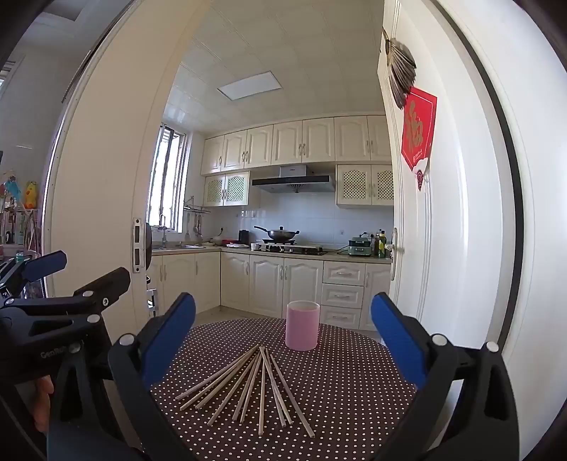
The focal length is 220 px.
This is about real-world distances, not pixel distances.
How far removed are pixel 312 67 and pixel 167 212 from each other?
2.234 m

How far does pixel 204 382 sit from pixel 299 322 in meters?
0.247

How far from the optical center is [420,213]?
2.057ft

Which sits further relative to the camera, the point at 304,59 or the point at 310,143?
the point at 310,143

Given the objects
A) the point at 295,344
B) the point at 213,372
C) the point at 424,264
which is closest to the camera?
the point at 213,372

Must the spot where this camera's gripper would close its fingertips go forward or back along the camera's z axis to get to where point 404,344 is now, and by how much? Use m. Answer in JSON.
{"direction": "back", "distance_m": 0.056}

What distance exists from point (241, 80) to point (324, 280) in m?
1.982

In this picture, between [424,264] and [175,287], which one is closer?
[424,264]

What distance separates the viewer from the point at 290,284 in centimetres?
211.5

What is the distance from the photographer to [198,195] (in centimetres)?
282.7

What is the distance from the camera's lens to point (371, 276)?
1.814m

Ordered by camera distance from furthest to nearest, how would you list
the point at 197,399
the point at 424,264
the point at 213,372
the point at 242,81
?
the point at 242,81 > the point at 424,264 > the point at 213,372 > the point at 197,399

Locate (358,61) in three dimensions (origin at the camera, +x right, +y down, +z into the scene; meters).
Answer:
(0.580, -1.294, 1.219)

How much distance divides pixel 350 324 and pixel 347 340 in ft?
5.132

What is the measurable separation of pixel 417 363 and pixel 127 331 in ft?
1.941

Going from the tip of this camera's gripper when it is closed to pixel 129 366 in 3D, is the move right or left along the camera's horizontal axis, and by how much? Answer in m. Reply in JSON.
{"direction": "left", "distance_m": 0.052}

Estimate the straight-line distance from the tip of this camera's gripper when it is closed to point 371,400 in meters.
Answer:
0.310

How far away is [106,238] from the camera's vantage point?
37.2 centimetres

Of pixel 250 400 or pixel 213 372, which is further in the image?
pixel 213 372

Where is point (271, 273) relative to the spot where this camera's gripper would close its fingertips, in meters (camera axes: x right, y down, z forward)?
(-0.110, 0.390, 2.071)

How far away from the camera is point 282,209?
8.814 feet

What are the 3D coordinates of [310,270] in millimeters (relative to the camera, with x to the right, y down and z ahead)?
(262, 360, 2043)

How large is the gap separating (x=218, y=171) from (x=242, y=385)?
2733 mm

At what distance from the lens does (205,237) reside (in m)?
2.971

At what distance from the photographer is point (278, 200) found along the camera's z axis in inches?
106.65

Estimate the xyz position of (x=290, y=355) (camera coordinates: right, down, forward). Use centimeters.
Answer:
(1.9, 27.5, 43.6)

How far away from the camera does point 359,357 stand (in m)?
0.411
